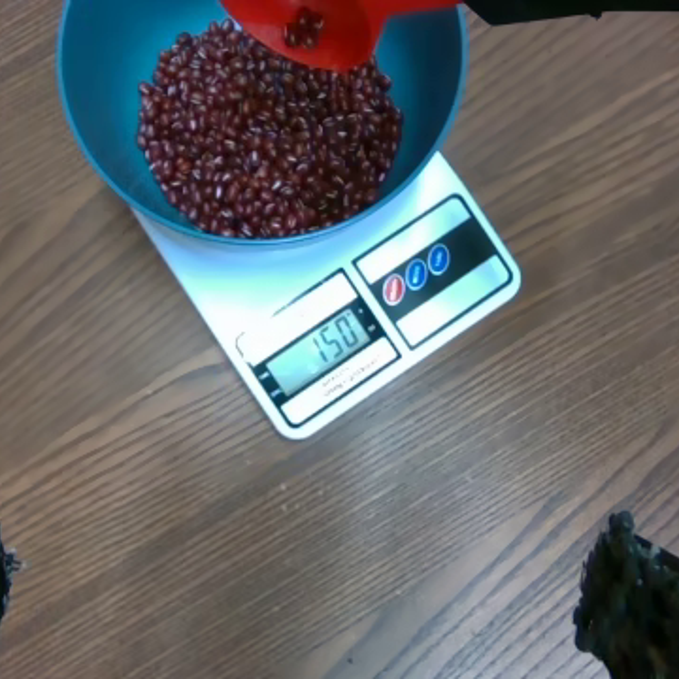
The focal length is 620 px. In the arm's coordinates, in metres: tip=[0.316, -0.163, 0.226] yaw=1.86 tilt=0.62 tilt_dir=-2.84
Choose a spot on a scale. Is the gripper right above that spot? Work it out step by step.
Scale: at (229, 283)
Where the gripper would land: (308, 478)
Gap right in the picture ≈ -0.042 m
Gap up in the picture ≈ 0.098 m
Picture right, in the arm's axes = (cos(yaw), sin(yaw)) = (cos(1.86), sin(1.86)) = (-0.285, 0.958)
Picture up, in the arm's axes = (-sin(yaw), cos(yaw)) = (-0.958, -0.285)
Move = gap right * picture right + gap up * picture up = -0.042 * (-0.285, 0.958) + 0.098 * (-0.958, -0.285) = (-0.082, -0.068) m
New position = tip + move = (0.316, -0.163) + (-0.082, -0.068) = (0.234, -0.231) m
Length of the move = sqrt((-0.082)^2 + (-0.068)^2) = 0.107 m
Lined up (within 0.02 m)? 0.107 >= 0.02, so no
